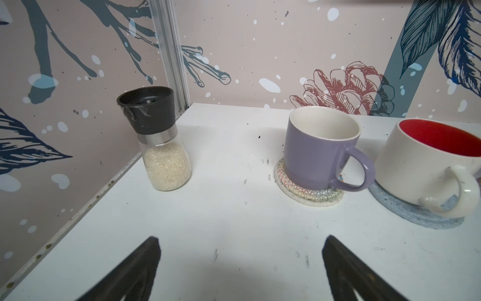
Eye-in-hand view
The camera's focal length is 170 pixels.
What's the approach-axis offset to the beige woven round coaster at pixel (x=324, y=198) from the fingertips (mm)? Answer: 117
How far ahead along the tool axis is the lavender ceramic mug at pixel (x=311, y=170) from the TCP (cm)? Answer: 12.0
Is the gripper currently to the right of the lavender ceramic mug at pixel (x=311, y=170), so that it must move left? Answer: no
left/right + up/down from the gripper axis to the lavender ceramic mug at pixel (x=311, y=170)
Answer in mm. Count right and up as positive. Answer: 94, -36
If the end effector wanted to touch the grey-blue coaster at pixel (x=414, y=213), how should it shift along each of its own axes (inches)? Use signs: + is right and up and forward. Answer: 8.8, -3.1, 3.6
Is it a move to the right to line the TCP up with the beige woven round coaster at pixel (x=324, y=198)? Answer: yes
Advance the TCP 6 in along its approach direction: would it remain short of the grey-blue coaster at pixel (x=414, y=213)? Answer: no
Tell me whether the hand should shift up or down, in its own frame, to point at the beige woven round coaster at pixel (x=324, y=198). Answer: down
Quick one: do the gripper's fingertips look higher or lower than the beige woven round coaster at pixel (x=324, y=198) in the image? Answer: lower
